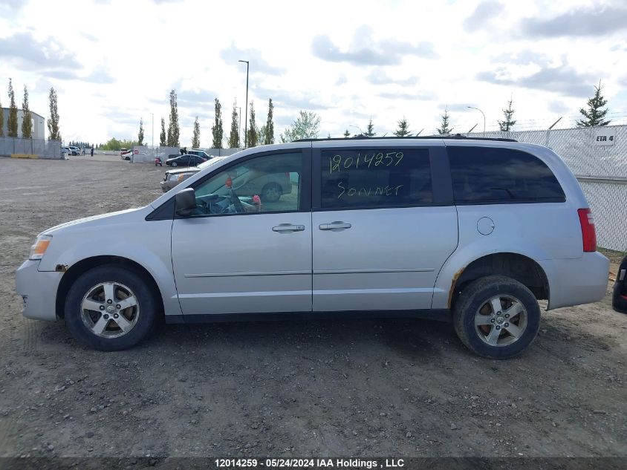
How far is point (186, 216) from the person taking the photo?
451 cm

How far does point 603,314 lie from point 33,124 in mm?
85809

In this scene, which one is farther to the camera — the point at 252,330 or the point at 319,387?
the point at 252,330

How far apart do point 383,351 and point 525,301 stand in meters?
1.31

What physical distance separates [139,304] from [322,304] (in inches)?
62.5

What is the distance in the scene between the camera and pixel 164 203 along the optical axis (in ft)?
14.9

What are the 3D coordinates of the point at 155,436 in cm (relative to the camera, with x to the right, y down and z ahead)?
(-100, 128, 332)

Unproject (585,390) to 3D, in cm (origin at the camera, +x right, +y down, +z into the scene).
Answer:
(213, 122, 411)

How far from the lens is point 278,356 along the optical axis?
4.62 metres

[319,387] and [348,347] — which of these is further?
[348,347]

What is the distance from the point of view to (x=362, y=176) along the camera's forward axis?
4641 mm

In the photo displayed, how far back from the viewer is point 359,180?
4.63 m

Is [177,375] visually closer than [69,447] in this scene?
No

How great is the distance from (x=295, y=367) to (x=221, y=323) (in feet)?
4.40

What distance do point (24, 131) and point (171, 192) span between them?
6920 centimetres

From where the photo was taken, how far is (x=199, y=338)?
502 centimetres

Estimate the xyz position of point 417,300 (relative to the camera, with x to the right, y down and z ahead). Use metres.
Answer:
(0.92, 0.58, 4.63)

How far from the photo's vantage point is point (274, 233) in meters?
4.47

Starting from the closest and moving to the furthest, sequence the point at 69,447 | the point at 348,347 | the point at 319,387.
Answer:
the point at 69,447, the point at 319,387, the point at 348,347

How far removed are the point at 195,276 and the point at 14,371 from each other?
5.19 ft

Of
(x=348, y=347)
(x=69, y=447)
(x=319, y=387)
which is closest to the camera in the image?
(x=69, y=447)

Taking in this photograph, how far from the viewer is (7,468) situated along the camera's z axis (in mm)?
2950

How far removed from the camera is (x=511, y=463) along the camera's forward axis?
10.2 feet
